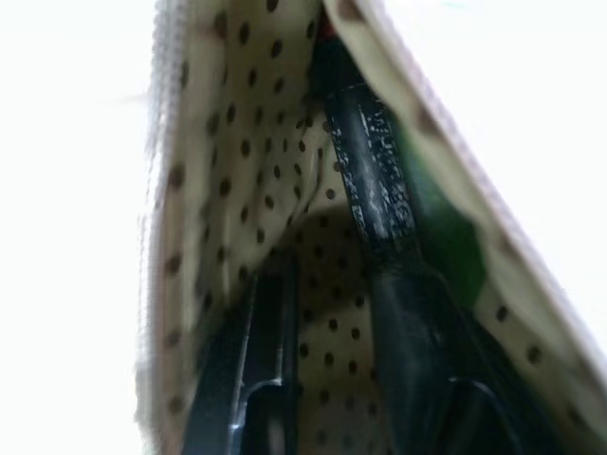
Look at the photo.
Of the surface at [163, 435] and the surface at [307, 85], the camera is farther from the surface at [307, 85].
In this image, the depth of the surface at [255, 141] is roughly 8.1 centimetres.
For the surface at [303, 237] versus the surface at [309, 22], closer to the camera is the surface at [309, 22].
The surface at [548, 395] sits 6.3 centimetres from the camera.
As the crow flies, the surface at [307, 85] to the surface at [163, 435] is 7.9 centimetres.
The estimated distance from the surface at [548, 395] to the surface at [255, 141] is 7.2 centimetres.
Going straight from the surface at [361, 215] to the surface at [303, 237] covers 1.8 centimetres.
